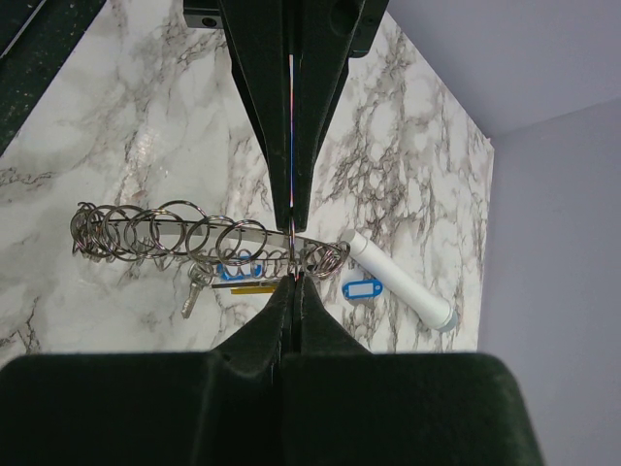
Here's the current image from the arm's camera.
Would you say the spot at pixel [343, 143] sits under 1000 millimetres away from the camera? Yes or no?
Yes
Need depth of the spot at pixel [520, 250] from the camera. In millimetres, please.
712 millimetres
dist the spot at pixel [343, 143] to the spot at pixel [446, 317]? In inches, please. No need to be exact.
11 inches
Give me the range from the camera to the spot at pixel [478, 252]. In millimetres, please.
729 millimetres
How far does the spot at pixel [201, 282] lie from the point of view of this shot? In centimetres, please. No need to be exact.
35 centimetres
